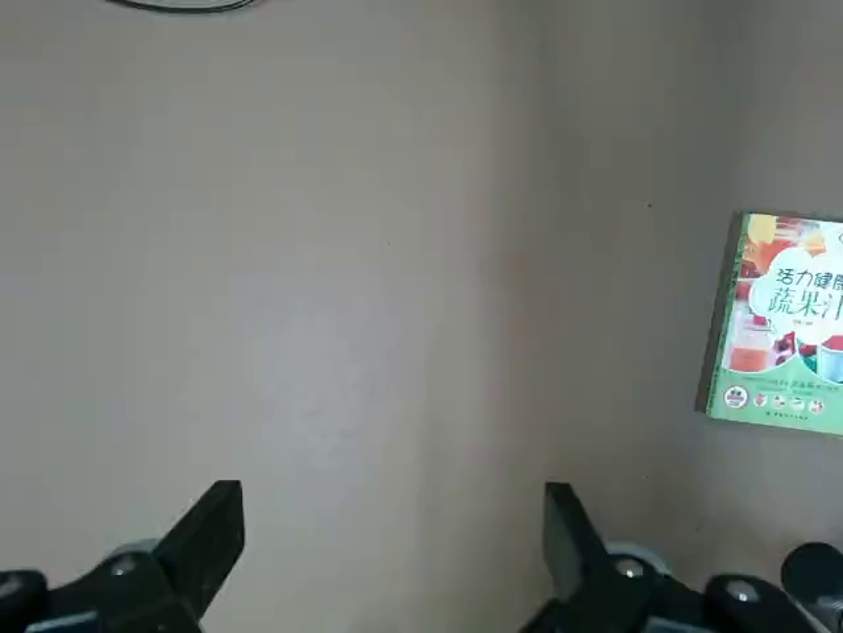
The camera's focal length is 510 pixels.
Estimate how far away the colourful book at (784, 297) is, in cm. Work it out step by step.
Actual span ≈ 24.6 cm
Edge pixels: (768, 425), (795, 213)
Span in the image = √((795 − 768)² + (425 − 213)²) = 214 px
Distance = focal length × actual span / span in the image = 510 × 24.6 / 214 = 58.6 cm
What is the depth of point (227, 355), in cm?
60.8
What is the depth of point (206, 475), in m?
0.63
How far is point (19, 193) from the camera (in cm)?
58.5
